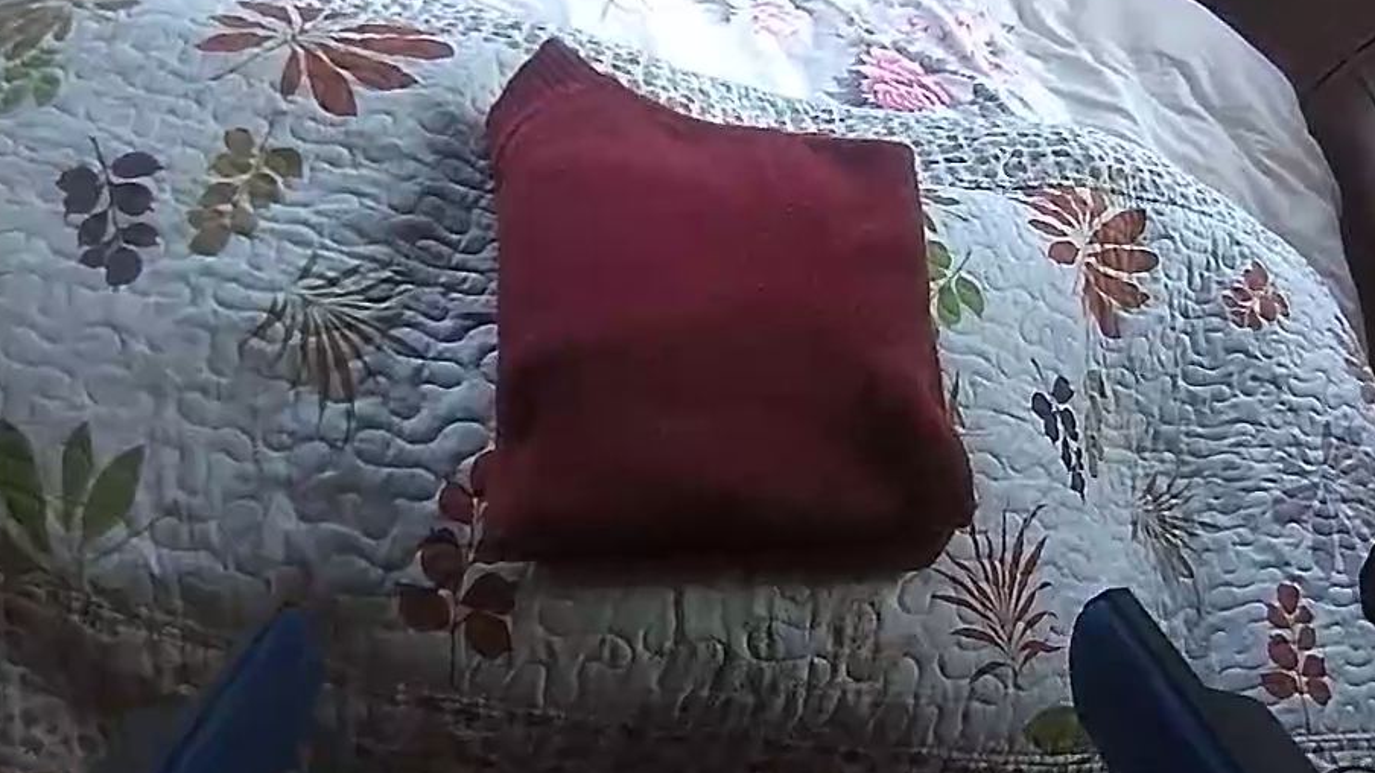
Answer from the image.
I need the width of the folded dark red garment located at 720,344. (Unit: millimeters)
223
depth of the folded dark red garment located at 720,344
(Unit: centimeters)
43.7
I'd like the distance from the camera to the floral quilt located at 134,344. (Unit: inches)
16.9
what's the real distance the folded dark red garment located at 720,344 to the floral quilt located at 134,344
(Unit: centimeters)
30.6
